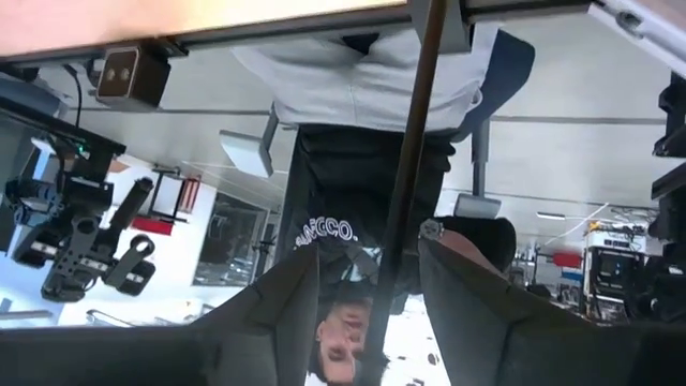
measured depth of the point at x=238, y=272 (metres) = 5.988
farther from viewpoint the point at x=381, y=38 vs the person at x=354, y=204 = person at x=354, y=204
more remote of the point at x=624, y=87 and the point at x=455, y=83 = point at x=624, y=87
the point at x=455, y=83 / the person at x=354, y=204 distance (metres) = 0.338
depth reading for the point at x=191, y=261 (metres) = 5.639
the point at x=244, y=115 camera range (metres) = 2.672
the point at x=343, y=199 z-depth (metres) = 0.826
true distance the point at x=238, y=272 to the point at x=191, y=261 (metres) = 0.798
